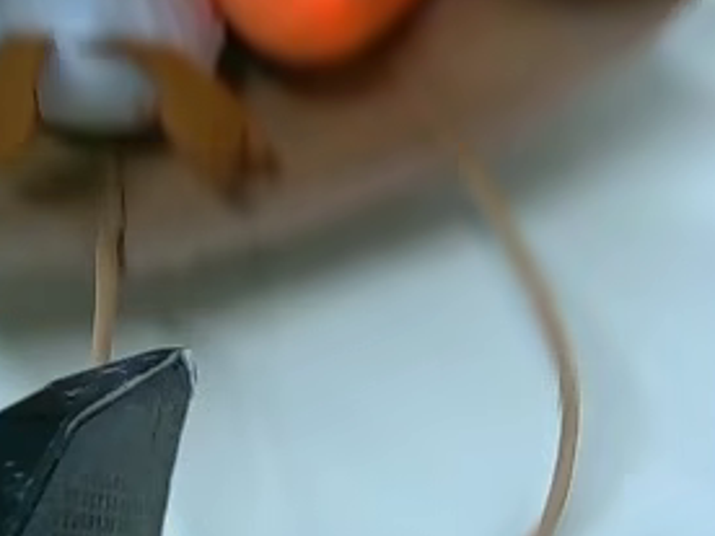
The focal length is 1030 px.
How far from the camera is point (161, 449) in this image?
0.313 ft

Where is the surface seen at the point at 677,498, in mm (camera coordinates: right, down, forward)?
(56, 40, 175)

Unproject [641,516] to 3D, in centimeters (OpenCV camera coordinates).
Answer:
(5.0, 4.3, 17.5)

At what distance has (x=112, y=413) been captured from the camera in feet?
0.274

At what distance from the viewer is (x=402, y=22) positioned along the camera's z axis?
10.03 inches

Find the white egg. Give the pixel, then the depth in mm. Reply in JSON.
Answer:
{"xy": [71, 9], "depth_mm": 231}

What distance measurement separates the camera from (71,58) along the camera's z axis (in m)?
0.228

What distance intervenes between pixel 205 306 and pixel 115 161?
3.9 cm

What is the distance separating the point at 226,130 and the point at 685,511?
12.1cm

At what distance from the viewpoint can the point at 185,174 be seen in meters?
0.229

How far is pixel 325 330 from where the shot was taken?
0.220m

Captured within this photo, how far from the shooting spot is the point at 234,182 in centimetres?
22.6

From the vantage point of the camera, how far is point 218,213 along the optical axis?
0.720 ft
